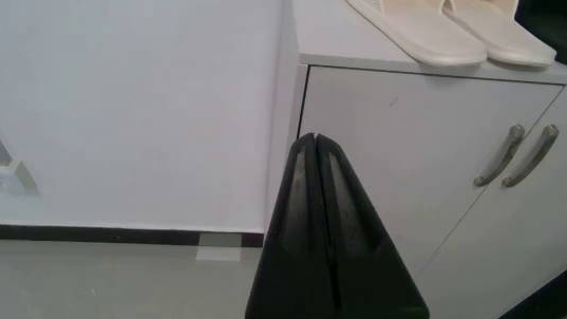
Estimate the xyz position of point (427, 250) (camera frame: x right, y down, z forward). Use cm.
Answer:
(22.9, 14.6, 54.4)

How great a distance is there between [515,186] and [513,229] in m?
0.11

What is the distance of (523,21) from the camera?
378 mm

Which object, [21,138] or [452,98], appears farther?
[21,138]

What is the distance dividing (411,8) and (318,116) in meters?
0.15

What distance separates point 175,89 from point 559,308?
964 mm

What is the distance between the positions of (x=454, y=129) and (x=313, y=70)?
17.5cm

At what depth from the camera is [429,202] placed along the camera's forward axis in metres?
0.46

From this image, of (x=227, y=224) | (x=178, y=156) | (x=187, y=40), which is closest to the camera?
(x=187, y=40)

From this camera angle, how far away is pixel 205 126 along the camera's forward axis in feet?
2.35

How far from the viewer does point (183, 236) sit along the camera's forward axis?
3.159 ft

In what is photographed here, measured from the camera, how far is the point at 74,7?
55.2 centimetres

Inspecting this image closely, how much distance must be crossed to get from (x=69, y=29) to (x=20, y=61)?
0.12 meters

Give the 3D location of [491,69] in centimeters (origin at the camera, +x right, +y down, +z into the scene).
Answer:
(19.6, -8.5, 32.0)

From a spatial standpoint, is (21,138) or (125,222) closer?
(21,138)

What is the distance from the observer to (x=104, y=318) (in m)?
0.85

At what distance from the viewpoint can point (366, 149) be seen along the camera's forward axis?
0.38m

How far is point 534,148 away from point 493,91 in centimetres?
11.4

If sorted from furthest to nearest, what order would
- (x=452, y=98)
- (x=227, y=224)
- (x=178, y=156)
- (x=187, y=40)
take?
1. (x=227, y=224)
2. (x=178, y=156)
3. (x=187, y=40)
4. (x=452, y=98)

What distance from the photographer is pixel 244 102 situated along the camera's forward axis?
0.68 metres

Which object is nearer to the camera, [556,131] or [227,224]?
[556,131]

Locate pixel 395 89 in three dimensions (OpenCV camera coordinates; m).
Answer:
(0.106, -0.067, 0.326)

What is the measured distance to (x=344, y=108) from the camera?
1.105 ft
